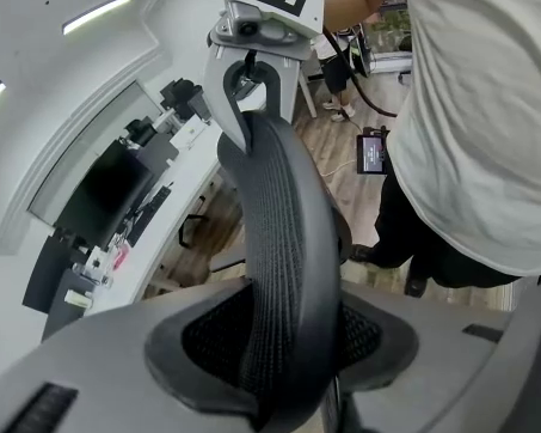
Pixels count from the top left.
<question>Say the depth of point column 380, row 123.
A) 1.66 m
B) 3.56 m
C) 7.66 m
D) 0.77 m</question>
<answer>A</answer>
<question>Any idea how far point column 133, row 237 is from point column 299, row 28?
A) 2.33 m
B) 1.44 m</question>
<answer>B</answer>
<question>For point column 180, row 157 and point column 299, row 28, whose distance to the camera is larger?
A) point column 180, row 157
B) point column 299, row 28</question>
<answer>A</answer>
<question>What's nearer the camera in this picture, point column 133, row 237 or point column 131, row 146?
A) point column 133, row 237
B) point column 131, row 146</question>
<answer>A</answer>
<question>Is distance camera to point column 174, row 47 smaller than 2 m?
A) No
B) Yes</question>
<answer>A</answer>
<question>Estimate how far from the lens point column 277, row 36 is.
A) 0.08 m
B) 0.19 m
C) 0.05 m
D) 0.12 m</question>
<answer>D</answer>
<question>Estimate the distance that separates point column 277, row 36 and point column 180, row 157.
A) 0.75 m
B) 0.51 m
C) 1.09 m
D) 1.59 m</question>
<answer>D</answer>
